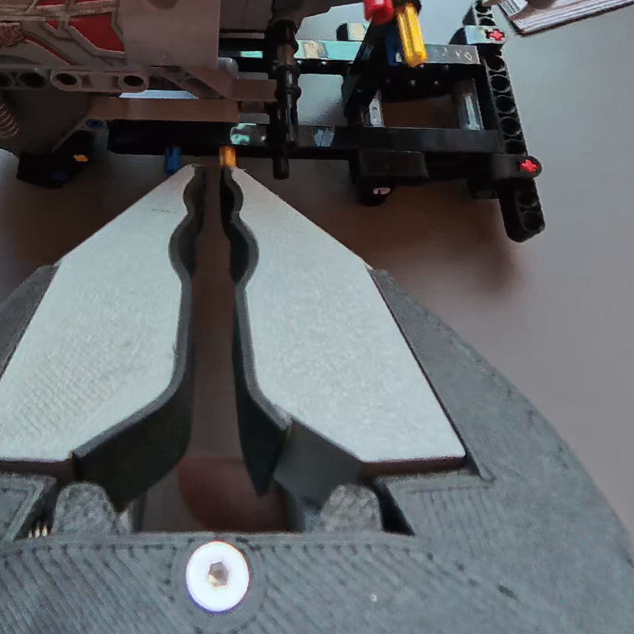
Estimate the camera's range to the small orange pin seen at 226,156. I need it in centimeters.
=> 13
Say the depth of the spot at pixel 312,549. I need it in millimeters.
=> 58
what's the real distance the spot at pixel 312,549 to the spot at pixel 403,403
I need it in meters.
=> 0.03
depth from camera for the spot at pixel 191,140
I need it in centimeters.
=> 13
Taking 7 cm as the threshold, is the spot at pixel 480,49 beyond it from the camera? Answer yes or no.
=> Yes.
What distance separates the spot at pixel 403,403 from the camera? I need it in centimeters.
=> 8
